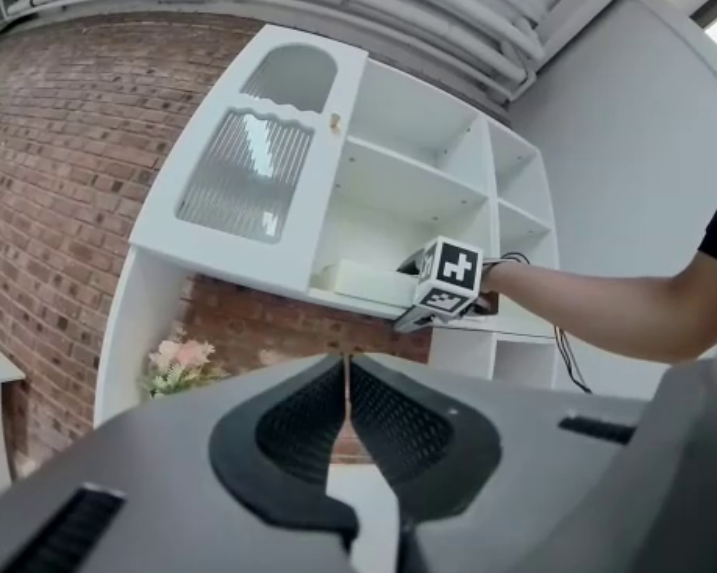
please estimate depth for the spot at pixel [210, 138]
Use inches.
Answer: About 12.6 in.
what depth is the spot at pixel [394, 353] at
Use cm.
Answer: About 74.0 cm.
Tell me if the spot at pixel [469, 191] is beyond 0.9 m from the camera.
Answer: No.
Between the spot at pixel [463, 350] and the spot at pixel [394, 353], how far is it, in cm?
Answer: About 23.6 cm.
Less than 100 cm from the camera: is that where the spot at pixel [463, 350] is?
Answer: Yes.
